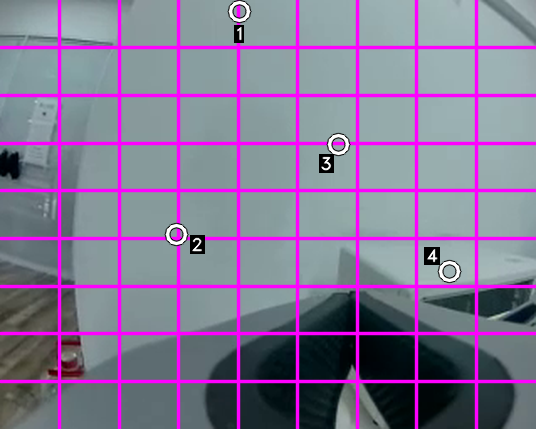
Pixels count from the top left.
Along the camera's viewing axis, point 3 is 60.4 centimeters out.
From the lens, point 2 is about 59.0 centimeters away.
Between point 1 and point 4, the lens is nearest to point 4.
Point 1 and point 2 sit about 56.6 centimeters from each other.
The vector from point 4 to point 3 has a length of 39.7 centimeters.
